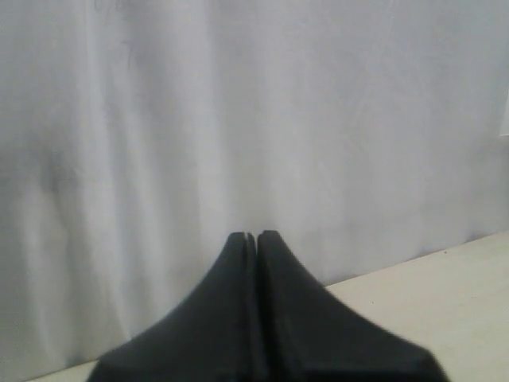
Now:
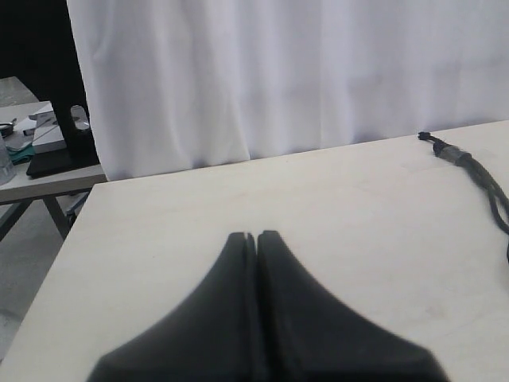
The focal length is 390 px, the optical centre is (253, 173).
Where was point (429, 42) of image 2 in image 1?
[293, 218]
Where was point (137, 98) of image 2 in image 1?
[1, 302]
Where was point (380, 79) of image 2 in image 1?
hidden
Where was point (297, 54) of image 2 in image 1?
[178, 239]
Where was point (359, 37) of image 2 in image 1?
[233, 220]
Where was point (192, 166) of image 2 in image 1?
[66, 364]
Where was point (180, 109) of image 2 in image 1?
[52, 308]
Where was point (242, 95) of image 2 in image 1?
[123, 283]
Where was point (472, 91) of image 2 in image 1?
[334, 254]
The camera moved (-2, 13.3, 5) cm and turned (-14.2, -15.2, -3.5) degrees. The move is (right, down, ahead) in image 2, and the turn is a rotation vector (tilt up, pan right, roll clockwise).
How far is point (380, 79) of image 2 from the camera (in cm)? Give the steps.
Same point in image 1: hidden, so can't triangulate
Depth ≈ 67.7 cm
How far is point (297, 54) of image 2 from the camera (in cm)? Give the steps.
Same point in image 1: (178, 239)
Lens distortion: small
With the camera's turn undone = (178, 239) rotated by (14.2, 15.2, 3.5) degrees = (282, 139)
Disparity in y = 139 - 54 = 85 px
Pixels from centre = 139 - 173 = -34 px
Depth = (focal length * move down - pixels from centre * move ahead) / disparity = (390 * 13.3 - (-34) * 5) / 85 = (5187 - (-170)) / 85 = 5357 / 85 = 63.0 cm
